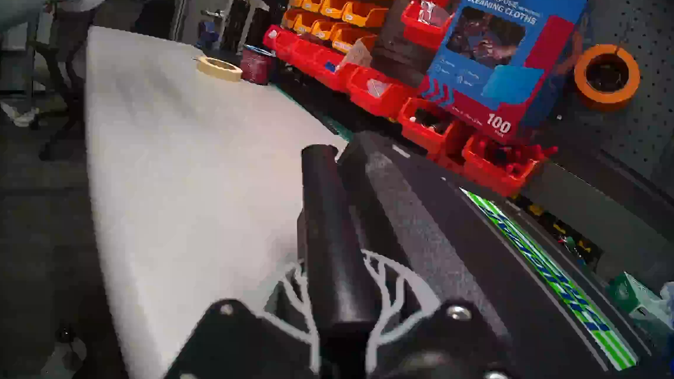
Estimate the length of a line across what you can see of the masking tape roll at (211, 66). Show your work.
True size ≈ 11.2 cm
Edge pixels: (197, 61), (240, 76)
Apparent size = √((240 − 197)² + (76 − 61)²) = 46 px
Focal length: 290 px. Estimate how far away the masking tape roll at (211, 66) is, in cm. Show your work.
Depth = focal length × true size ÷ apparent size = 290 × 11.2 ÷ 46 = 70.6 cm
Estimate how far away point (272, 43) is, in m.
0.851
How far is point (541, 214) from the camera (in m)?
0.542
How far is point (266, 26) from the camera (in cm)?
93.6
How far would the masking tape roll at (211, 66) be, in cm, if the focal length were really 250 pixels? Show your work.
Depth = focal length × true size ÷ apparent size = 250 × 11.2 ÷ 46 = 60.9 cm
